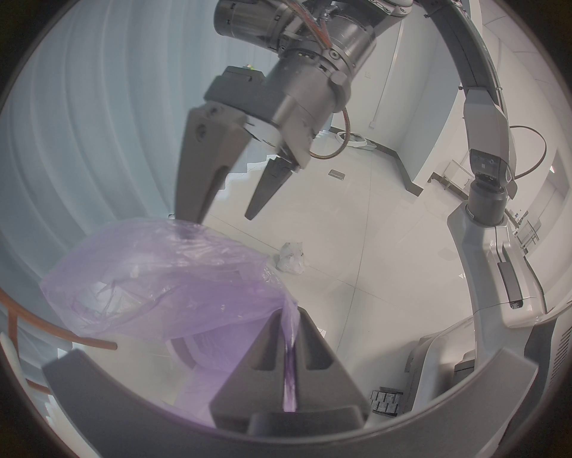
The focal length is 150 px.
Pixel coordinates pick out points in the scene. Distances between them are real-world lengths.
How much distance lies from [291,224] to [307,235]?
90mm

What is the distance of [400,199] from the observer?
1023 mm

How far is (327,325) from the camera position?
0.433 meters

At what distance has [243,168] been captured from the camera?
855 mm

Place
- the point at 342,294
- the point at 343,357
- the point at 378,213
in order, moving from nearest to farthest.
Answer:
the point at 343,357 → the point at 342,294 → the point at 378,213

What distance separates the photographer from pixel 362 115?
1698 mm

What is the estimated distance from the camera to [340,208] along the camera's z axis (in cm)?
82.1

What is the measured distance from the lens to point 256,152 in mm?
917

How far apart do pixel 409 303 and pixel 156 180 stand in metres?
1.115

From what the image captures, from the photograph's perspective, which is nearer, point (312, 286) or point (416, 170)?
point (312, 286)

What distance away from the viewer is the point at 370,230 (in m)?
0.744

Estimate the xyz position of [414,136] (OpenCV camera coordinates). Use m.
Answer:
(1.458, -1.055, 1.267)

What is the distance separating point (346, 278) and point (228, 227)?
519 millimetres

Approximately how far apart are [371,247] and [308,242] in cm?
31.0

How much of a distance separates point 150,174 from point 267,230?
20.24 inches

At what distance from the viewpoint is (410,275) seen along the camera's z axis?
23.04 inches

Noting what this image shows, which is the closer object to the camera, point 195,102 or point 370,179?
point 195,102

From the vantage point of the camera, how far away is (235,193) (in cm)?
78.3

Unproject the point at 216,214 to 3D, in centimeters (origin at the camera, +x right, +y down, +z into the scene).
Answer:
(-31.9, -6.8, 67.1)

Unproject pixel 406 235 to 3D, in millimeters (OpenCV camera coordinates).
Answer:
(700, 36, 761)

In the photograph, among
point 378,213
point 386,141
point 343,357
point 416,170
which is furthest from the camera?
point 386,141

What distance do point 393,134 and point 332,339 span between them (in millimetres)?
2518

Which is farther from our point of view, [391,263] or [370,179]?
[370,179]
